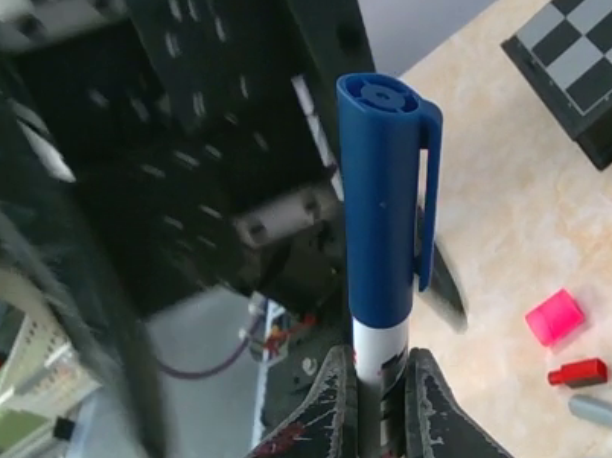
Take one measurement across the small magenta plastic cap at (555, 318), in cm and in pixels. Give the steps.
Real size: about 3.3 cm
Edge pixels: (534, 334), (576, 303)
Apparent size = sqrt((576 - 534)^2 + (334 - 303)^2) = 52 px
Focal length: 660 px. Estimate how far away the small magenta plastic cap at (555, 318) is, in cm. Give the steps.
Distance = focal length * real size / apparent size = 660 * 3.3 / 52 = 41.9 cm
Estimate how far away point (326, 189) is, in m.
0.221
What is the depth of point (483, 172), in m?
0.547
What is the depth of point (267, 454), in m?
0.087
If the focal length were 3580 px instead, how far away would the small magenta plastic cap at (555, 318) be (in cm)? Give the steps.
Distance = focal length * real size / apparent size = 3580 * 3.3 / 52 = 227.2 cm
